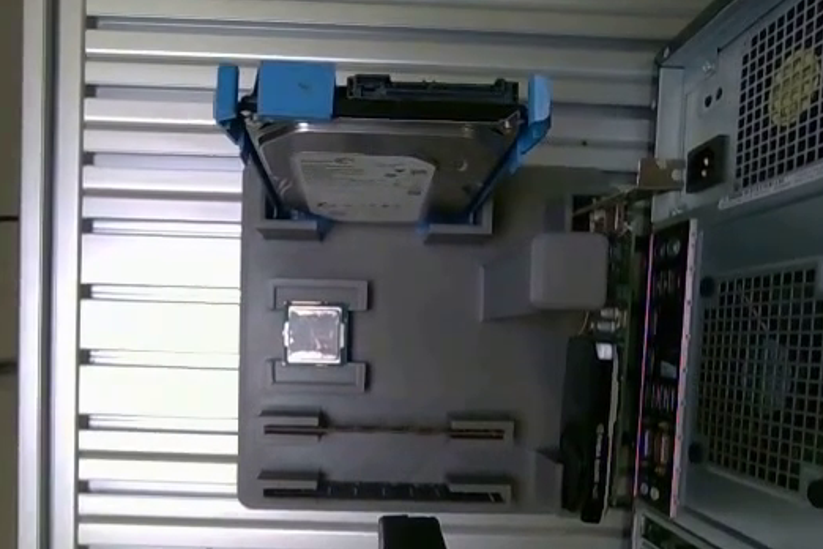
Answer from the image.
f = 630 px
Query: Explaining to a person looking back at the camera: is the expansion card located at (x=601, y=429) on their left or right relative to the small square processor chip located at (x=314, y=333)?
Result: Left
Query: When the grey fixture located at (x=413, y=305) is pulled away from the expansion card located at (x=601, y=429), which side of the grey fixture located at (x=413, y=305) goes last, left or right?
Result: Right
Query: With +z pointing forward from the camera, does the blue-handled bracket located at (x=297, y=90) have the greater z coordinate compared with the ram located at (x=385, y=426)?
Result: No
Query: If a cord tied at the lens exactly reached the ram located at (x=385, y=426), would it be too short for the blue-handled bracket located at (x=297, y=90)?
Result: No
